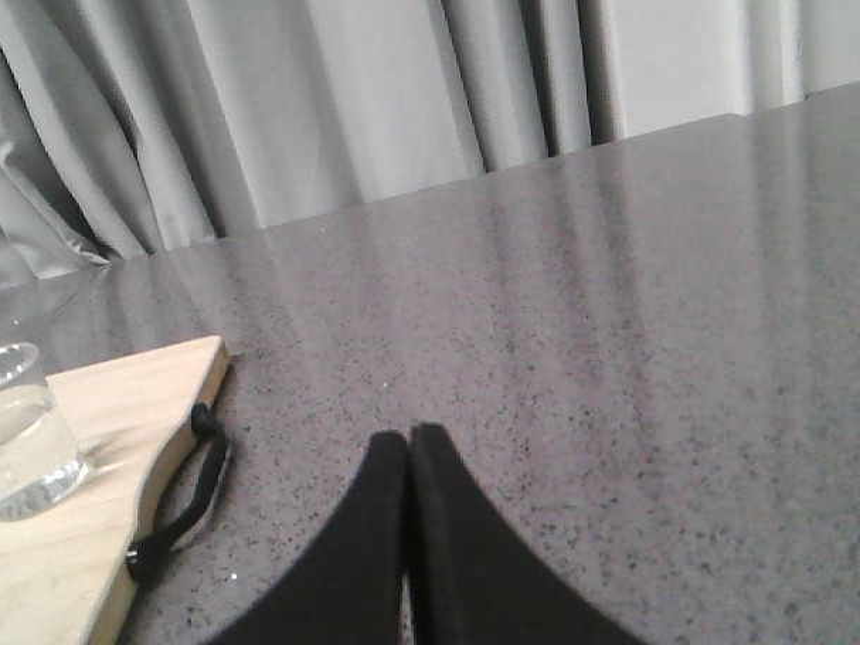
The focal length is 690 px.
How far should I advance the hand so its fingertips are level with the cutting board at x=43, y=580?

The axial distance from the jaws to the cutting board at x=43, y=580 is 0.102 meters.

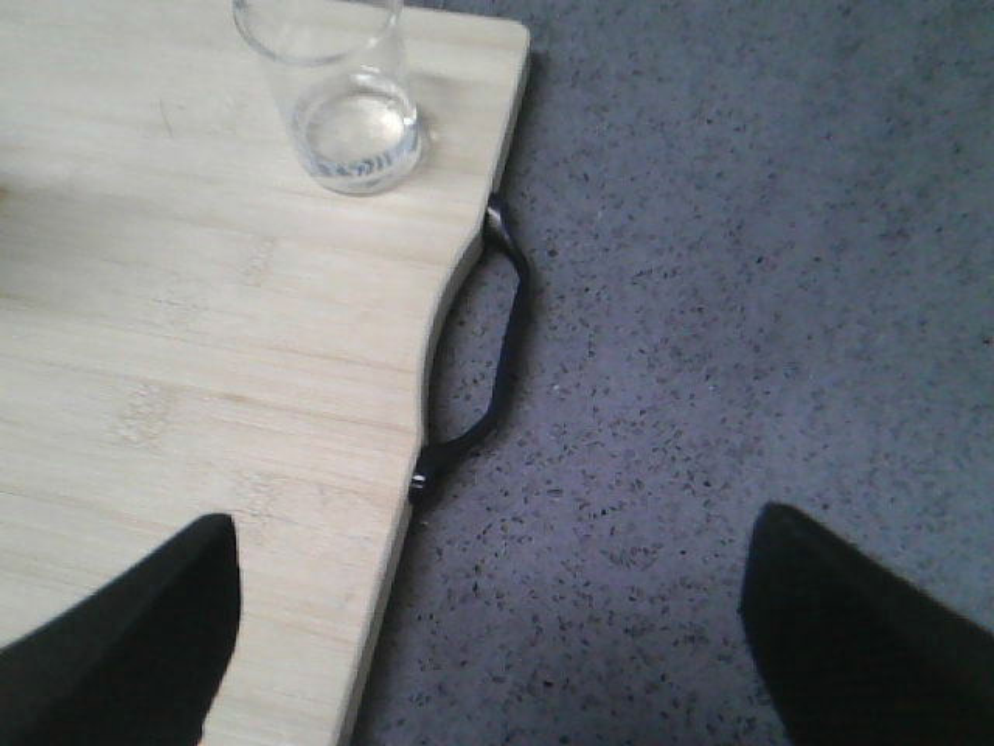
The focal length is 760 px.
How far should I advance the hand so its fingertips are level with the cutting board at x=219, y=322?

The axial distance from the jaws to the cutting board at x=219, y=322 is 0.135 meters.

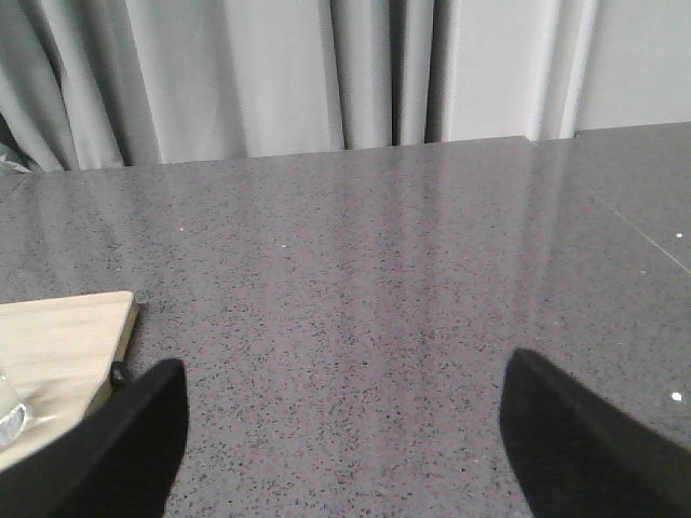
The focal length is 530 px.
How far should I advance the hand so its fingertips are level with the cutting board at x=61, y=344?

The axial distance from the jaws to the cutting board at x=61, y=344 is 0.236 meters.

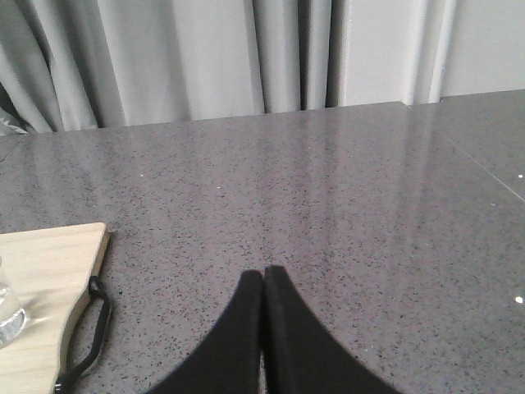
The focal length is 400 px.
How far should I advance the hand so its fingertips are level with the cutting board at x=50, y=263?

The axial distance from the jaws to the cutting board at x=50, y=263 is 0.239 meters.

